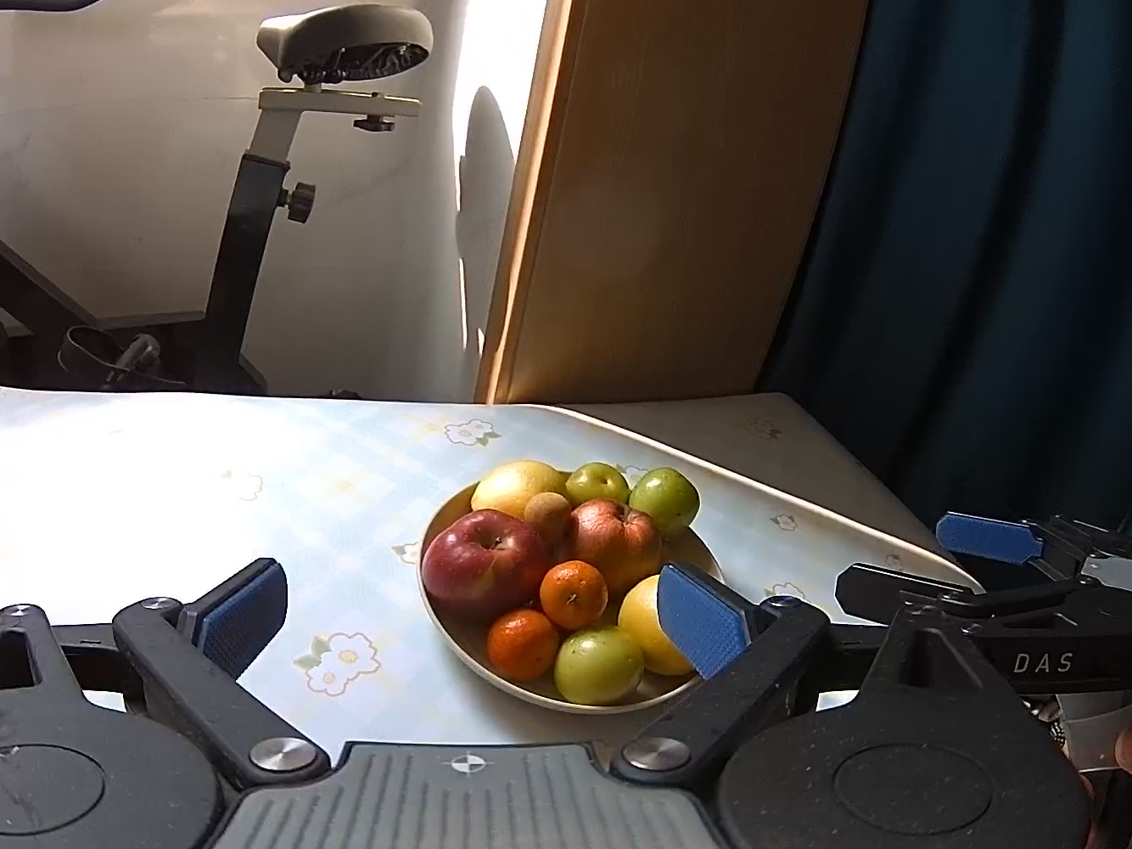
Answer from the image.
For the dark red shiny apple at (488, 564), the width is 2.8 inches.
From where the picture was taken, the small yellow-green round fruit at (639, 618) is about 13.1 inches away.
